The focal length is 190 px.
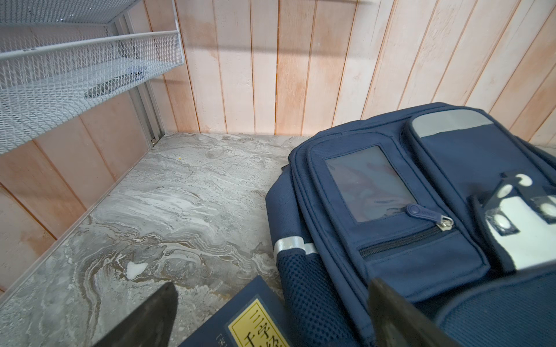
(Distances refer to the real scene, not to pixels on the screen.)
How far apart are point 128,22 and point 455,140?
55.2cm

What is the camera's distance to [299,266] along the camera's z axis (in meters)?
0.15

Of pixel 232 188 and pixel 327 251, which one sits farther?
pixel 232 188

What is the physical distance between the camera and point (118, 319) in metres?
0.17

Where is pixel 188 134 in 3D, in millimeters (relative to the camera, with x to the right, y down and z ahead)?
(-188, -93, 437)

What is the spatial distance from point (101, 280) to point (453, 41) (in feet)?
2.15

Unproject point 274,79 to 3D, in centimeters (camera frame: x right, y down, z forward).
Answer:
(0.3, -20.1, 42.0)

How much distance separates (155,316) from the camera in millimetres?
76

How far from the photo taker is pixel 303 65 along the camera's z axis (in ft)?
1.33

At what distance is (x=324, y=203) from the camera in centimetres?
18.0

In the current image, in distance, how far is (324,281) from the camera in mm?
145

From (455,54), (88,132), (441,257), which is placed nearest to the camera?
(441,257)

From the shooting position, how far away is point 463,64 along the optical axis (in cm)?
39.9

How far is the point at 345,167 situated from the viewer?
22.0cm

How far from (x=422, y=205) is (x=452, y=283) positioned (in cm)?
7.0

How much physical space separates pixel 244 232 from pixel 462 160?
270 millimetres

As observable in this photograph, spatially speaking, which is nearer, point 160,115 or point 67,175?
point 67,175

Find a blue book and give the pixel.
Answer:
(246,318)
